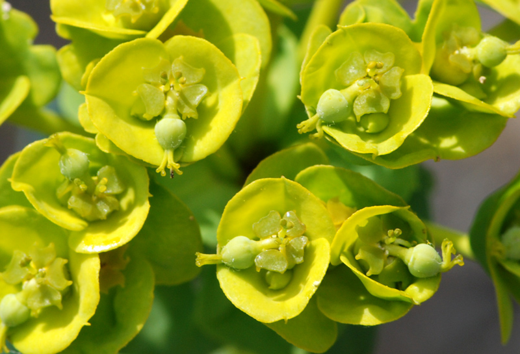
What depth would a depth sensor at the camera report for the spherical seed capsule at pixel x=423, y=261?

2.7 in

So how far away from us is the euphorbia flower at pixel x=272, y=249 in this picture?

2.9 in

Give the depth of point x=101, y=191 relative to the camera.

3.0 in

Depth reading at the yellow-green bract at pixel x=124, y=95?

3.0 in

